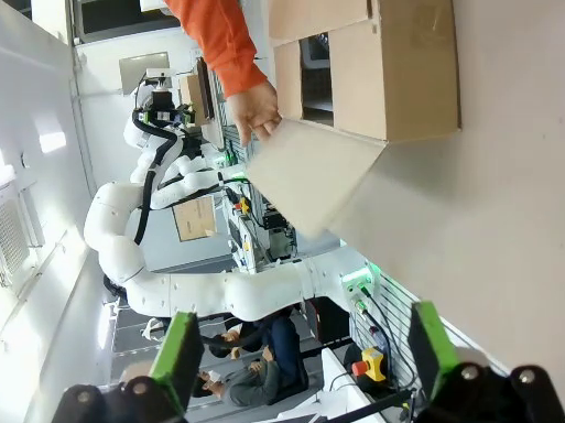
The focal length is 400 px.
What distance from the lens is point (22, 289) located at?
2.561 meters

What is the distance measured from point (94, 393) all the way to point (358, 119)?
37.9cm

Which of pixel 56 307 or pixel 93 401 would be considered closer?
pixel 93 401

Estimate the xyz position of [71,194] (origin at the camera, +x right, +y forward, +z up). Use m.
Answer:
(-2.549, 4.327, 0.195)

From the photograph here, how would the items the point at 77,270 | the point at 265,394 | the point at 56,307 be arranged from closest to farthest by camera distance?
1. the point at 265,394
2. the point at 56,307
3. the point at 77,270

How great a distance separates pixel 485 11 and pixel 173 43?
5.942m

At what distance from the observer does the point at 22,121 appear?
10.296 feet

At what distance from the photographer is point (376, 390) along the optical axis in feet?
3.478

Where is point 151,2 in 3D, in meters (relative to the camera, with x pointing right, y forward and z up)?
(-1.628, 4.257, 2.567)

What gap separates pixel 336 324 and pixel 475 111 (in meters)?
2.363

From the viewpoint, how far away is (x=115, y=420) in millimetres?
93

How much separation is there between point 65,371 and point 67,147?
284.3 centimetres

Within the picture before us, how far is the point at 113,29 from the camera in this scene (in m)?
5.207

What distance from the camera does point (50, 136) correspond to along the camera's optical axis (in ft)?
12.637

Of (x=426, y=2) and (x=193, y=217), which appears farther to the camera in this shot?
(x=193, y=217)

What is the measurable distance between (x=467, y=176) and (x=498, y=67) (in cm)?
13.4

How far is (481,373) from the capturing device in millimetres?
91

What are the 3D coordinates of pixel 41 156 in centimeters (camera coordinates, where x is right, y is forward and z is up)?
(-245.9, 350.9, 54.3)

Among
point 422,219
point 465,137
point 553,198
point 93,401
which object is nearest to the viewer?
point 93,401

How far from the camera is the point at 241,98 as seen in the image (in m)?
0.642

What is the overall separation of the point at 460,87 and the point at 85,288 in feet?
14.575

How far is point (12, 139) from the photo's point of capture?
2.871 m

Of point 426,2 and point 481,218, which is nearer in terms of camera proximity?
point 426,2
